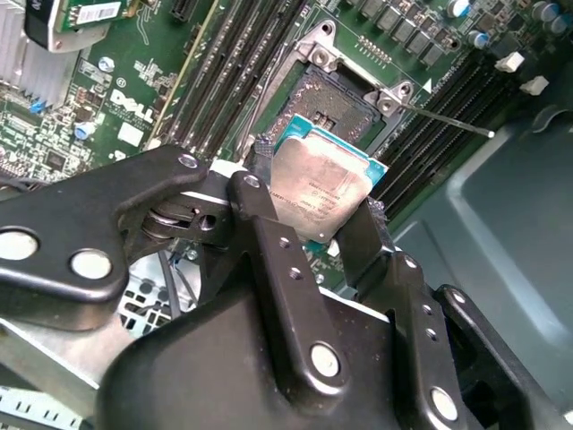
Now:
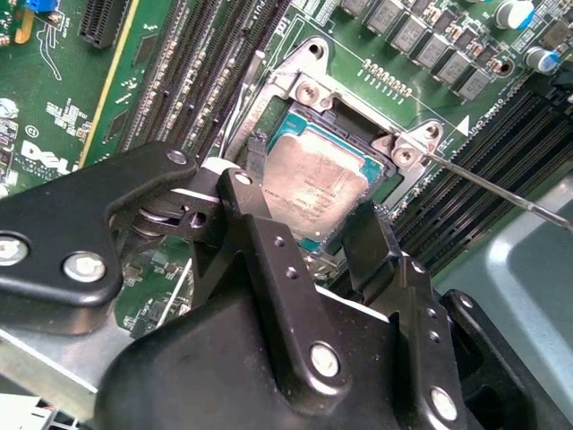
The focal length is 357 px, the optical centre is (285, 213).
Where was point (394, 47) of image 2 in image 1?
[379, 27]
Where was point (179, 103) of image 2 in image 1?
[230, 64]
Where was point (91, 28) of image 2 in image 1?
[179, 8]
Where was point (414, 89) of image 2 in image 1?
[393, 57]
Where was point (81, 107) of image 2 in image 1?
[160, 64]
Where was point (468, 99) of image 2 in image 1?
[430, 66]
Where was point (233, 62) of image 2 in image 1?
[270, 35]
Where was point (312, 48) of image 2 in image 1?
[324, 27]
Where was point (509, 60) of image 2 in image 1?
[457, 39]
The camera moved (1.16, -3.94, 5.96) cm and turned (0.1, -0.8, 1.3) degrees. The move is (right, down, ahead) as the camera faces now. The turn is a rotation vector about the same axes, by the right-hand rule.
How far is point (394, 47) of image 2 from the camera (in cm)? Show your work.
In image 1: (379, 27)
Lens distortion: small
With the camera's turn undone = (379, 27) rotated by (-0.1, 0.8, -1.3) degrees = (380, 25)
Disparity in y = 25 − 47 = -22 px
Pixels from centre = 25 − 213 = -188 px
Depth = (focal length × move down − pixels from centre × move ahead) / disparity = (357 × (-3.94) − (-188) × 5.96) / (-22) = (-1406.58 − (-1120.48)) / (-22) = -286.1 / (-22) = 13.0 cm
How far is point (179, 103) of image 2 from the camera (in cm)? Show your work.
In image 1: (230, 64)
Lens distortion: small
With the camera's turn undone = (230, 64) rotated by (-0.1, 0.8, -1.3) degrees = (232, 66)
Disparity in x = 232 − 179 = 53 px
Pixels from centre = 232 − 285 = -53 px
Depth = (focal length × move right − pixels from centre × move ahead) / disparity = (357 × 1.16 − (-53) × 5.96) / 53 = (414.12 − (-315.88)) / 53 = 730 / 53 = 13.8 cm
